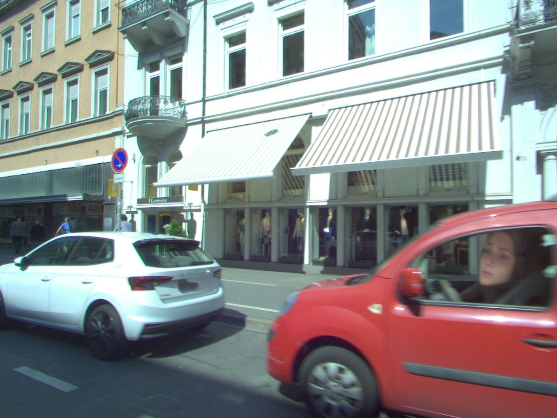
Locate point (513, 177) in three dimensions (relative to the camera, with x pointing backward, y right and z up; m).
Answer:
(-8.23, 5.77, 0.74)

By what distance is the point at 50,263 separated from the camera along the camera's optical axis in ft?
15.7

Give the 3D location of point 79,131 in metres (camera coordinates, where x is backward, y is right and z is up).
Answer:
(-18.20, -10.34, 3.86)

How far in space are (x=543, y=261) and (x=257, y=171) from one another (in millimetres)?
7049

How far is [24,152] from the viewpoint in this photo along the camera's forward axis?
2104 centimetres

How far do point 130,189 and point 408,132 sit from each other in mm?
12475

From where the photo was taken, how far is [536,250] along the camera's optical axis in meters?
3.29

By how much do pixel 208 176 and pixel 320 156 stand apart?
11.4 ft

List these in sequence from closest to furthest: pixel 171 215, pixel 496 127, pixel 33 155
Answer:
pixel 496 127
pixel 171 215
pixel 33 155

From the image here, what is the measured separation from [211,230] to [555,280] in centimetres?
1139

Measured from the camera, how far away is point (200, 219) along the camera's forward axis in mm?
13416

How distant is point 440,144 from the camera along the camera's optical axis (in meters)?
7.15

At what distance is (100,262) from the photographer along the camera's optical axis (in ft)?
14.0

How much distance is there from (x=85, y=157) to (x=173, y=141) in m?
6.52

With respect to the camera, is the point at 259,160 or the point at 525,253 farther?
the point at 259,160

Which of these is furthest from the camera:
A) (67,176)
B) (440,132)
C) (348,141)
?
(67,176)

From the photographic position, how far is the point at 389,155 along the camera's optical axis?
7.46m

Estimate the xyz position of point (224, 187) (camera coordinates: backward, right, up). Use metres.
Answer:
(-13.06, -2.03, 0.77)

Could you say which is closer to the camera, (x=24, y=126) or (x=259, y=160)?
(x=259, y=160)

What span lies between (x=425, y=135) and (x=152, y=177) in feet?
40.0

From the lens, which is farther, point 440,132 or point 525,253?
point 440,132

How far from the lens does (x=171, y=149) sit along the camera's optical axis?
14470 mm

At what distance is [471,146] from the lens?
22.0ft
